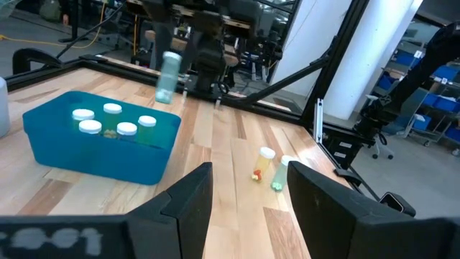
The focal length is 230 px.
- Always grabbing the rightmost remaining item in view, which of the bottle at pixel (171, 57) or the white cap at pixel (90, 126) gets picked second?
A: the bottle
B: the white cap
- B
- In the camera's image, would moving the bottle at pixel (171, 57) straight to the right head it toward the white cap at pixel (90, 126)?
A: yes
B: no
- B
